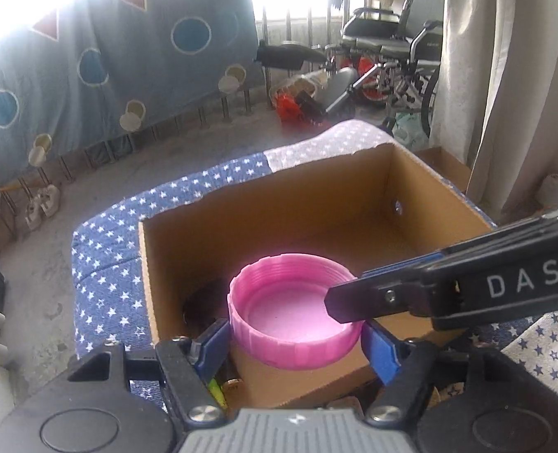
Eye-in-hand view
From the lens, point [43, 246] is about 117.7 cm away.
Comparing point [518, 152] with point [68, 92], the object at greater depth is point [68, 92].
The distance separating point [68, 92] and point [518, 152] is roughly 209.7 cm.
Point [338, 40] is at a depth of 176.6 cm.
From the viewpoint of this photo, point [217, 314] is 32.1 cm away.
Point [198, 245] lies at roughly 33.9 cm from the camera.
